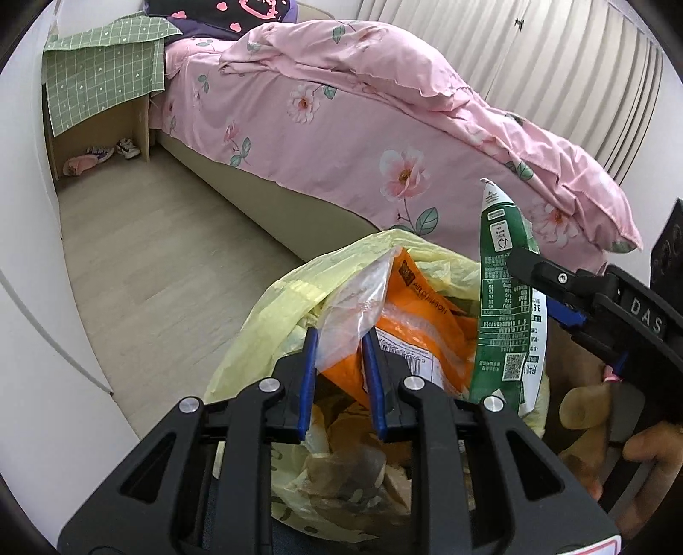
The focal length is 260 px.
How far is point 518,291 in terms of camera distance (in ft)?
0.405

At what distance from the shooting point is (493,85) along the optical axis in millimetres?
1403

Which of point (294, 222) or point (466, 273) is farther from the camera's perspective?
point (294, 222)

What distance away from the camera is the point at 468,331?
184 millimetres

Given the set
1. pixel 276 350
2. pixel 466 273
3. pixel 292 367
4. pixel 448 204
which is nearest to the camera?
pixel 292 367

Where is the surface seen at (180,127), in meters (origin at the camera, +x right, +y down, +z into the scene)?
(-0.688, -0.633, 0.862)

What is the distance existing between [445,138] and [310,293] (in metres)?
0.425

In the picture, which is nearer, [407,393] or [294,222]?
[407,393]

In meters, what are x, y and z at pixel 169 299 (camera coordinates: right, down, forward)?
(-0.483, 0.075, 0.634)

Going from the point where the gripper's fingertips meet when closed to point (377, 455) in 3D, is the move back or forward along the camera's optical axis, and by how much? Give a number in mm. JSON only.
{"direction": "back", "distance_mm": 34}

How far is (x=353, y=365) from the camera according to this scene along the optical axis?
0.327 ft

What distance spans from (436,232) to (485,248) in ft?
1.252

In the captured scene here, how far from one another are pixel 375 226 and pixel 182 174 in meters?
0.984

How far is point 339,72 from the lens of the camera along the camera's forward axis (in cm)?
45.1

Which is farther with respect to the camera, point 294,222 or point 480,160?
point 294,222

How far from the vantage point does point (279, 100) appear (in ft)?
1.849

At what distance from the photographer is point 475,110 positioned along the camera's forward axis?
39.5 centimetres

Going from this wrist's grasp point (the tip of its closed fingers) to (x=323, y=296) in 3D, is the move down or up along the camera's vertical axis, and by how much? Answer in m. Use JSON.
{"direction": "up", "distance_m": 0.021}

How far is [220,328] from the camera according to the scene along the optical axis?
634 mm

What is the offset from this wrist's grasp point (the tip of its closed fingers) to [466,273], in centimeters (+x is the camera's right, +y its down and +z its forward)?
(11.7, -3.4, 9.0)

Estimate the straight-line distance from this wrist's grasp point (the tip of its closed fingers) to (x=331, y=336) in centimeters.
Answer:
1.8

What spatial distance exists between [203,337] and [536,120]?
242.7 cm

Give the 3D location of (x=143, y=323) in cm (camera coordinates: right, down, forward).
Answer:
(-52.9, 13.8, 55.6)

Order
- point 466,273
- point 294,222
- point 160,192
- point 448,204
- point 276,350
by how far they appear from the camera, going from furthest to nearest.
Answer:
point 160,192, point 294,222, point 448,204, point 466,273, point 276,350

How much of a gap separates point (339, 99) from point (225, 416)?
1.953 ft

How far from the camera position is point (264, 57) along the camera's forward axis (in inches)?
20.52

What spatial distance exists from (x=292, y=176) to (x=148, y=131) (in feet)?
3.538
